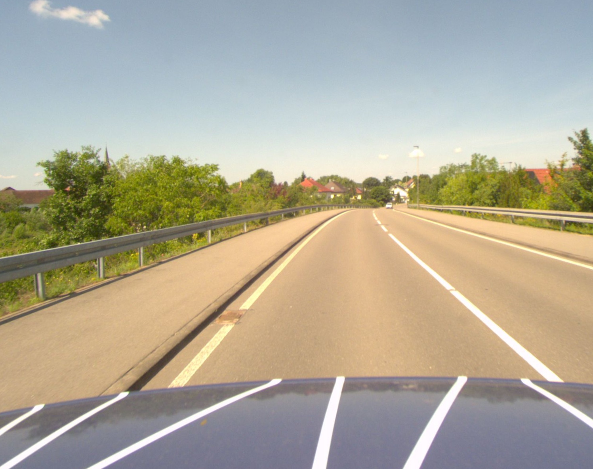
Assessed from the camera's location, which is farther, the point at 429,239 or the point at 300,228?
the point at 300,228

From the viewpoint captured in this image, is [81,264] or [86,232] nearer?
[81,264]

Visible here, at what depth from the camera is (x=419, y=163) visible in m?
43.7

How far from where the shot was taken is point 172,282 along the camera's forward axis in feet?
24.0

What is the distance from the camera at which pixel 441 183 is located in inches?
1379

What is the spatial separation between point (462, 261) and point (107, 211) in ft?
48.4

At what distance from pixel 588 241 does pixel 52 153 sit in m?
20.3

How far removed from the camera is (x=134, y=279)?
25.2ft

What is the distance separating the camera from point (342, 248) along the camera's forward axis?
11.3 metres

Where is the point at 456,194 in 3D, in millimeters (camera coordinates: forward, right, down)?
(28254, 13352, -3264)

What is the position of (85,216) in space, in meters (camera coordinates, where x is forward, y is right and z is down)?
(16.84, -8.93, -0.86)

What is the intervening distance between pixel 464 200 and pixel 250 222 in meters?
16.3

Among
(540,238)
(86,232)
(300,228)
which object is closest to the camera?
(540,238)

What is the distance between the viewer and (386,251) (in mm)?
10395

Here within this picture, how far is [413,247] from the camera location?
10.9m

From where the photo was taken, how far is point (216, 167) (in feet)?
57.5

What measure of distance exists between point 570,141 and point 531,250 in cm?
676

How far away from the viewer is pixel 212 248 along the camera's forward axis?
38.3 ft

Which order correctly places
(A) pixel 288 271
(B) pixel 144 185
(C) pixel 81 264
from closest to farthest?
(C) pixel 81 264, (A) pixel 288 271, (B) pixel 144 185

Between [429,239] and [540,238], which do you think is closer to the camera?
[540,238]

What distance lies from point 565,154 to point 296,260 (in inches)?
774

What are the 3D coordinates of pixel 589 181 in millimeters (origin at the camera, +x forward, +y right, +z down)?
(11792, 10728, -1863)

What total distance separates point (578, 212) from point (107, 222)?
720 inches
